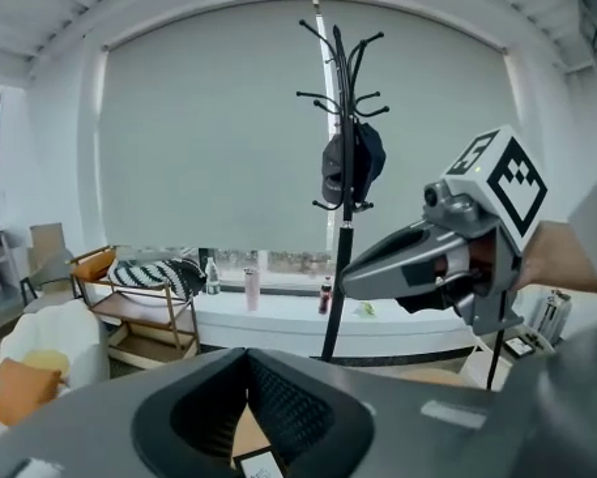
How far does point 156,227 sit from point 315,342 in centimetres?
137.8

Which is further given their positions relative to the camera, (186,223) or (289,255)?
(289,255)

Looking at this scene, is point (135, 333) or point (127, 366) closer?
point (127, 366)

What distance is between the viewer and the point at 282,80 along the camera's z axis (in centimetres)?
107.5

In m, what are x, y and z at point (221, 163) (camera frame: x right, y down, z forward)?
(-0.466, -0.484, 1.141)

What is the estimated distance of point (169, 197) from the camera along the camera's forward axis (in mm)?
1154

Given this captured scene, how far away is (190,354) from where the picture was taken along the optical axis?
1010 millimetres

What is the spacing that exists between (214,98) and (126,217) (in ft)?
3.601

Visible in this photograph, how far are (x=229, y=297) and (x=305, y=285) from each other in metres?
0.585

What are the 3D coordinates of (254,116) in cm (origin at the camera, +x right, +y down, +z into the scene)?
(-24.2, -76.1, 110.5)

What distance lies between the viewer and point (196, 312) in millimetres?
1096

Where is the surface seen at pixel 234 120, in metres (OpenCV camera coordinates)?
(-0.365, -0.750, 1.098)

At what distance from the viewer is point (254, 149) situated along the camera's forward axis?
1142mm

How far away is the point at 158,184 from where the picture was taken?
1131mm

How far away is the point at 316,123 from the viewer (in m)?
1.144

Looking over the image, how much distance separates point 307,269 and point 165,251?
102.7cm

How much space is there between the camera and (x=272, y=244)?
126.0cm

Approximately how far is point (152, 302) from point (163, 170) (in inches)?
36.25

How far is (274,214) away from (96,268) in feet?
3.719

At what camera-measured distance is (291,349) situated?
3.927ft
